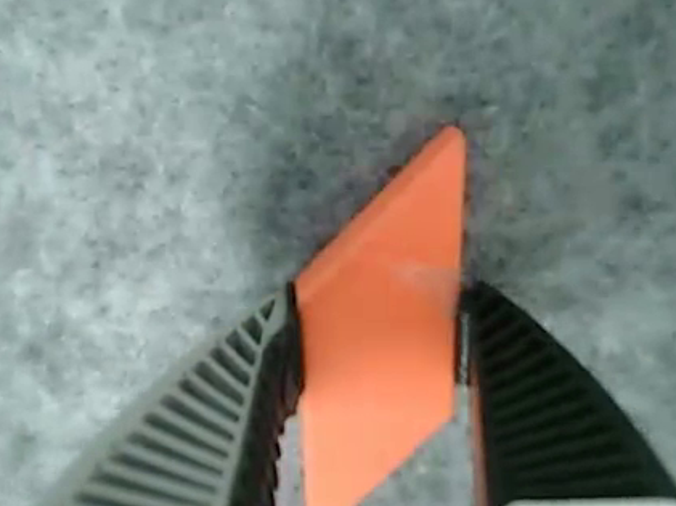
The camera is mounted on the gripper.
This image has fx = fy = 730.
- the surface at x=73, y=386 observed depth: 13.5 centimetres
- closest to lens, the surface at x=76, y=497 or the surface at x=572, y=285: the surface at x=76, y=497
- est. distance the surface at x=73, y=386 to the surface at x=572, y=285: 9.0 centimetres
- camera-nearest of the surface at x=63, y=28 and the surface at x=182, y=333: the surface at x=63, y=28
- depth to the surface at x=151, y=196: 11.8 centimetres
- the surface at x=402, y=368 z-depth: 12.2 centimetres
- direct distance the surface at x=182, y=333–the surface at x=151, y=196: 2.6 centimetres
